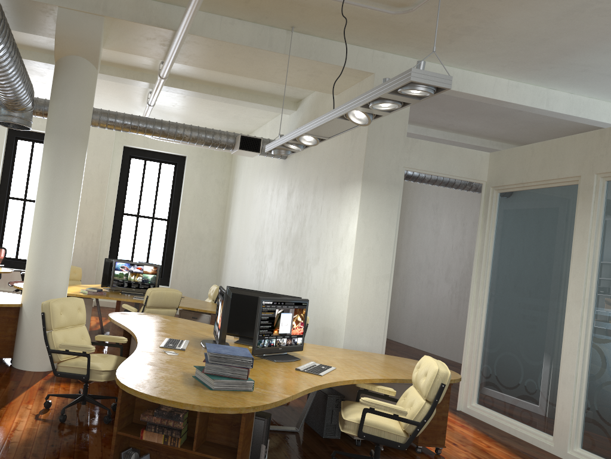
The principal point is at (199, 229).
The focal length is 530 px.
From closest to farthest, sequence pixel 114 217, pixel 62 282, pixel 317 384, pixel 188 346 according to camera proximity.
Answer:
pixel 317 384, pixel 188 346, pixel 62 282, pixel 114 217

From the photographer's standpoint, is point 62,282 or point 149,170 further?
point 149,170

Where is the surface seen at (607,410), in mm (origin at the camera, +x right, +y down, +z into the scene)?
(3936, 1748, 5106)

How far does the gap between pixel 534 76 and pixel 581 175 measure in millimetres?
1919

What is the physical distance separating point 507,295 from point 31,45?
7.56m

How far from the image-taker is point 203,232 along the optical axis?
13.3 meters

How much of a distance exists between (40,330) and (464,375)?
541cm

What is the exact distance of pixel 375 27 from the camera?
20.1ft

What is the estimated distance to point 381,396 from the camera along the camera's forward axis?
4511 millimetres

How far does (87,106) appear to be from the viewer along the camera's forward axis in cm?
635

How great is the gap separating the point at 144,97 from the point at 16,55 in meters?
4.38

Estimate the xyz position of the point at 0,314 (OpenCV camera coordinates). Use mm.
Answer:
(-2322, 983, 6160)

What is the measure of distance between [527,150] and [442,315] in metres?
6.37

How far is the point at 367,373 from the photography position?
15.4 feet

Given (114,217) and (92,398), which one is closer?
(92,398)

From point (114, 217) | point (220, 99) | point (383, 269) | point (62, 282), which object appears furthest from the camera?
point (114, 217)

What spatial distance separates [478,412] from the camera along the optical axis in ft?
21.7

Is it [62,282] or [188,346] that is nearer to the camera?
[188,346]

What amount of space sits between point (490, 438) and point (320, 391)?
2156 millimetres

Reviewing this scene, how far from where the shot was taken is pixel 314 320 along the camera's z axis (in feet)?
24.5

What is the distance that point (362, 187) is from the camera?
665cm

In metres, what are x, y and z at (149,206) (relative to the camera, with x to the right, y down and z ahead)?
(-2.00, -0.91, 21.03)

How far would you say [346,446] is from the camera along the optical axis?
492 cm
